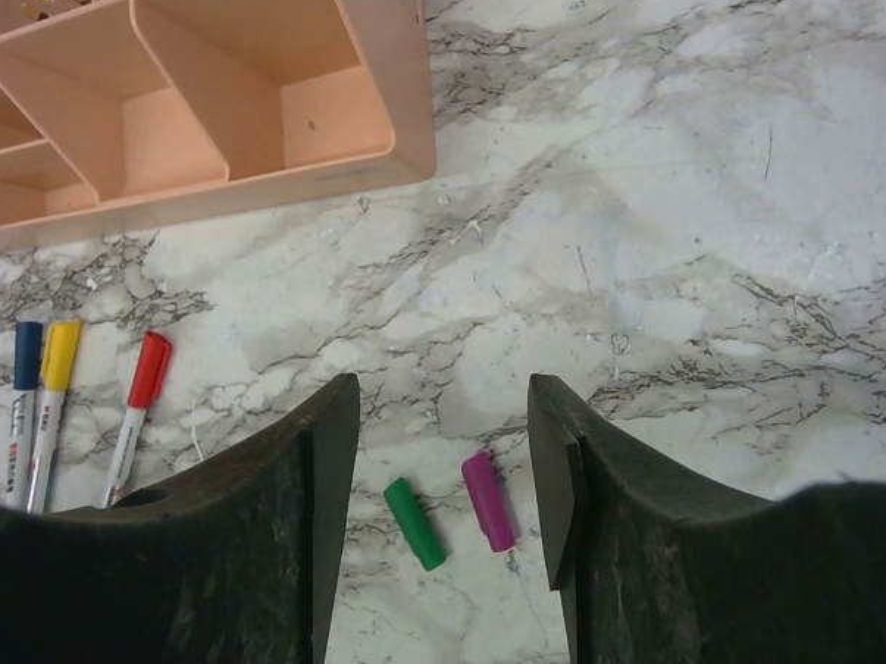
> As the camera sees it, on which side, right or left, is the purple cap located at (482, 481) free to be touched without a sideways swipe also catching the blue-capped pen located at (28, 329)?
right
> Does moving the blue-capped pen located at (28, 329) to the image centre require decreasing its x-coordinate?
no
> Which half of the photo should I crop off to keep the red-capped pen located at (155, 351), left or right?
right
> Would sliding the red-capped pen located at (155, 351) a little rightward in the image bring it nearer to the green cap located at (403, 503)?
yes
